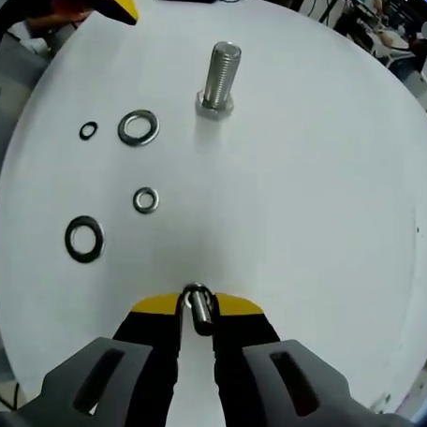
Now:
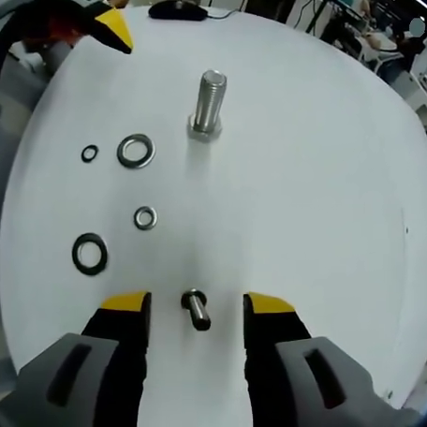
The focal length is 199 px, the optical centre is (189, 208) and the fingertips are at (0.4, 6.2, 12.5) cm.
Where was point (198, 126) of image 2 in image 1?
[208, 103]
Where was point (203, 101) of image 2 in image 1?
[214, 74]
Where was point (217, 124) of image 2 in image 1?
[229, 101]
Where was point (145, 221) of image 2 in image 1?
[145, 204]
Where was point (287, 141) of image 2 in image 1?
[298, 126]
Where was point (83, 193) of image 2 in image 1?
[80, 172]
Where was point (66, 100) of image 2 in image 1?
[67, 78]
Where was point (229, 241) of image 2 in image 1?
[237, 229]
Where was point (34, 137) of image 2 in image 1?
[32, 115]
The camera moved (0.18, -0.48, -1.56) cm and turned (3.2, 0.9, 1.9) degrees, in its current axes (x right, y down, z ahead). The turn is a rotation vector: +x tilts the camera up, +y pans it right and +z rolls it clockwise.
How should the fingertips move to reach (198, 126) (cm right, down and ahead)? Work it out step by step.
Match in image 1: (208, 103)
Lens distortion: too large to triangulate
Depth ≈ 16.4 cm
Right of the camera ≈ 0.9 cm
Down from the camera ≈ -7.1 cm
From the fingertips = (right, down, depth) − fingertips = (0.9, -7.1, 16.4) − (0.4, 6.2, 12.5) = (0.5, -13.3, 3.9) cm
Between the fingers? no
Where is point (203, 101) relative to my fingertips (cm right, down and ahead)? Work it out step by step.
Match in image 1: (214, 74)
Lens distortion: too large to triangulate
Depth ≈ 13.4 cm
Right of the camera ≈ 1.1 cm
Down from the camera ≈ -8.0 cm
From the fingertips = (right, down, depth) − fingertips = (1.1, -8.0, 13.4) − (0.4, 6.2, 12.5) = (0.7, -14.2, 0.9) cm
Between the fingers? no
